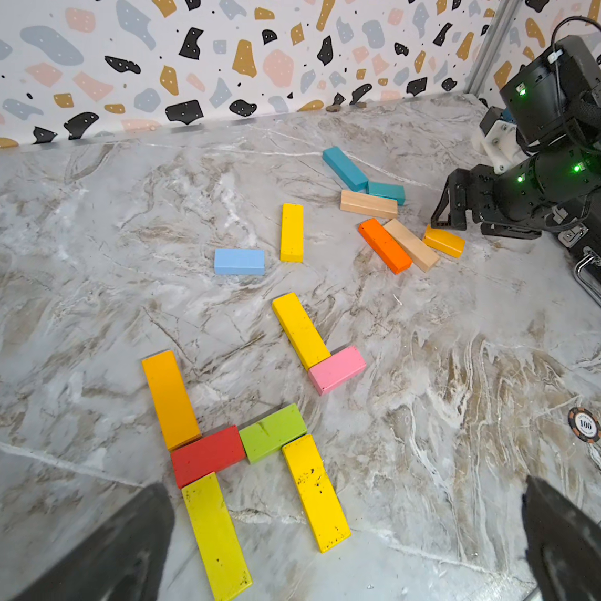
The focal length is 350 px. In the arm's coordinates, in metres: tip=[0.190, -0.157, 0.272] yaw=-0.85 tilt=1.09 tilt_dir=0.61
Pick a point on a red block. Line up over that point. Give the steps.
Red block: pixel (213, 453)
Where the gripper would land: (283, 544)
Error right in the image ≈ -0.071 m
Error up in the image ≈ 0.065 m
Image right, in the arm's axes = (cos(yaw), sin(yaw)) = (cos(-0.85), sin(-0.85)) = (0.660, -0.751)
Image up, in the arm's axes = (-sin(yaw), cos(yaw)) = (0.751, 0.660)
Move = error right × image right + error up × image up = -0.071 × (0.660, -0.751) + 0.065 × (0.751, 0.660) = (0.002, 0.096) m
Goal = tip + move = (0.190, -0.157) + (0.002, 0.096) = (0.192, -0.061) m
Length of the move = √(0.002² + 0.096²) = 0.096 m
Lined up already (within 0.02 m)? 0.096 ≥ 0.02, so no
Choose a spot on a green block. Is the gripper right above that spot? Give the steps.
Green block: pixel (279, 428)
Where the gripper would land: (283, 544)
Error right in the image ≈ -0.013 m
Error up in the image ≈ 0.088 m
Image right, in the arm's axes = (cos(yaw), sin(yaw)) = (cos(-0.85), sin(-0.85)) = (0.660, -0.751)
Image up, in the arm's axes = (-sin(yaw), cos(yaw)) = (0.751, 0.660)
Move = error right × image right + error up × image up = -0.013 × (0.660, -0.751) + 0.088 × (0.751, 0.660) = (0.058, 0.068) m
Goal = tip + move = (0.190, -0.157) + (0.058, 0.068) = (0.248, -0.089) m
Length of the move = √(0.058² + 0.068²) = 0.089 m
Lined up (within 0.02 m)? 0.089 ≥ 0.02, so no
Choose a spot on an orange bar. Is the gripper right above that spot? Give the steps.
Orange bar: pixel (377, 236)
Where the gripper would land: (283, 544)
Error right in the image ≈ 0.098 m
Error up in the image ≈ 0.340 m
Image right, in the arm's axes = (cos(yaw), sin(yaw)) = (cos(-0.85), sin(-0.85)) = (0.660, -0.751)
Image up, in the arm's axes = (-sin(yaw), cos(yaw)) = (0.751, 0.660)
Move = error right × image right + error up × image up = 0.098 × (0.660, -0.751) + 0.340 × (0.751, 0.660) = (0.320, 0.151) m
Goal = tip + move = (0.190, -0.157) + (0.320, 0.151) = (0.510, -0.006) m
Length of the move = √(0.320² + 0.151²) = 0.354 m
Lined up (within 0.02 m)? 0.354 ≥ 0.02, so no
